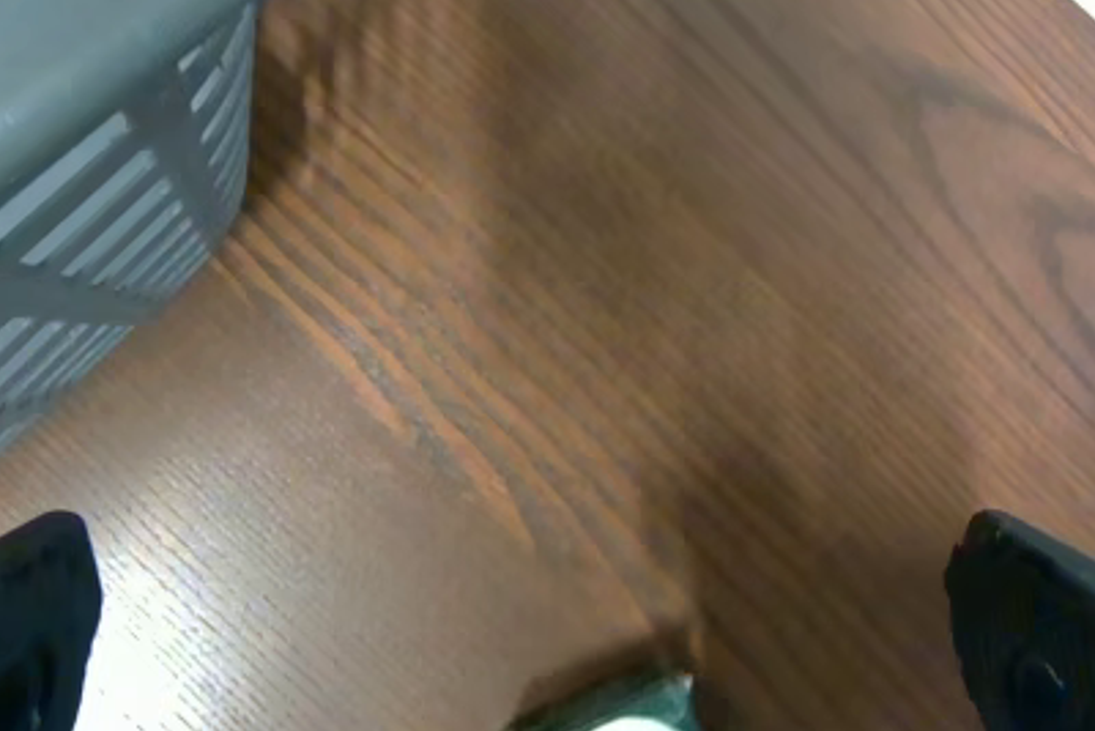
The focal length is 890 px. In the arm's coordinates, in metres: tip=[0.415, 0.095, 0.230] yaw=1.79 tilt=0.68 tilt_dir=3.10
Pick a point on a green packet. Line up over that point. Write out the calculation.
Green packet: pixel (628, 702)
Where the gripper would land: (375, 467)
Gap right in the image ~ 0.092 m
Gap up in the image ~ -0.082 m
Image right, in the arm's axes = (cos(yaw), sin(yaw)) = (cos(1.79), sin(1.79)) = (-0.217, 0.976)
Image up, in the arm's axes = (-sin(yaw), cos(yaw)) = (-0.976, -0.217)
Move = gap right * image right + gap up * image up = 0.092 * (-0.217, 0.976) + (-0.082) * (-0.976, -0.217) = (0.060, 0.108) m
Goal = tip + move = (0.415, 0.095) + (0.060, 0.108) = (0.475, 0.203) m
Distance to move = sqrt(0.060**2 + 0.108**2) = 0.124 m
Lined up already (within 0.02 m)? 0.124 >= 0.02, so no
